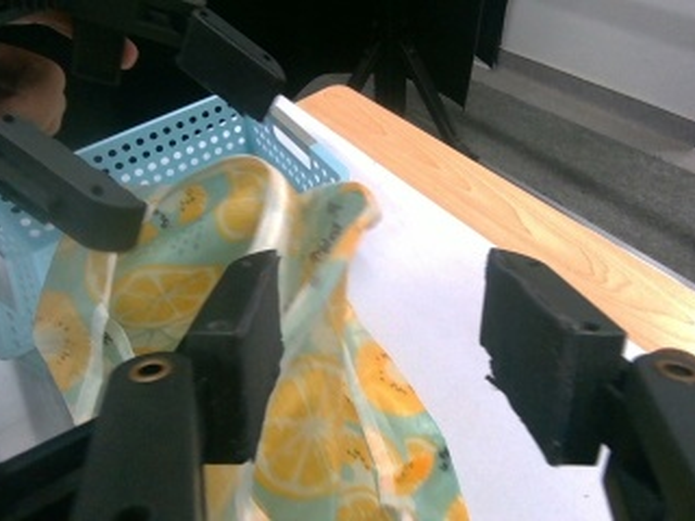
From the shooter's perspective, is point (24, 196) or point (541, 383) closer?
point (541, 383)

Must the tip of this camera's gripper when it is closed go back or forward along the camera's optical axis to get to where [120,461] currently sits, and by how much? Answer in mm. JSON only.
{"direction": "back", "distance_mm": 61}

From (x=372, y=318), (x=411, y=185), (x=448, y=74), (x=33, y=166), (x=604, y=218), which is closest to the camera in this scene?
(x=33, y=166)

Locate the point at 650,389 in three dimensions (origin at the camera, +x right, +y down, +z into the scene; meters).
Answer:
(0.041, 0.017, 0.064)

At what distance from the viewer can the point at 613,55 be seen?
1.509 meters

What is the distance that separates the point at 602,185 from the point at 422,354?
1.255 metres

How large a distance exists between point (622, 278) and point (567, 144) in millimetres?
1245

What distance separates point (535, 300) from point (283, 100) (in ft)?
1.973

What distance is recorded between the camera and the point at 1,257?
15.90 inches

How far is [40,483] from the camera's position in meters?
0.060

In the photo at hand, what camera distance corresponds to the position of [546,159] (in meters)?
1.482

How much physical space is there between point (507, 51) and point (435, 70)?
0.519 meters

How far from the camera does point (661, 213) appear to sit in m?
1.294

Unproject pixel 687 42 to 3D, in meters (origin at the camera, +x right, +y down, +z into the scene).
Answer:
(0.957, -0.615, 1.333)

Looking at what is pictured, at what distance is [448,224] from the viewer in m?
0.468

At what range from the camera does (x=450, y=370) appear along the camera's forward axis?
369 mm

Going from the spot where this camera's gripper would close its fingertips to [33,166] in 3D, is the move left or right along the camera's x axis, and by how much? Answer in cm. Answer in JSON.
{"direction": "left", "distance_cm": 8.6}

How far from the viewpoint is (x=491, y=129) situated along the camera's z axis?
5.294 ft

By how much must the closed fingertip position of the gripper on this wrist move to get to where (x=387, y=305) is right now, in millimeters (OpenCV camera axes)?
(28, 32, 299)

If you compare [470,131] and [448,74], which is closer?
[448,74]

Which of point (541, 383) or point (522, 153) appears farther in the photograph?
point (522, 153)

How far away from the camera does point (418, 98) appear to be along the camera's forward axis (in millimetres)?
1801

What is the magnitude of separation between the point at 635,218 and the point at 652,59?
52.4 cm

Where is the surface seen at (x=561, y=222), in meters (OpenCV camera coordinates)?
(0.218, -0.039, 0.482)

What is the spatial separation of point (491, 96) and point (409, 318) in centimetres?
156.7

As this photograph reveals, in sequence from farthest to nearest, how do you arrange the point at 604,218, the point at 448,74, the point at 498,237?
the point at 448,74 > the point at 604,218 > the point at 498,237

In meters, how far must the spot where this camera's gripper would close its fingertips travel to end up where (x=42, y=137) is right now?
0.094
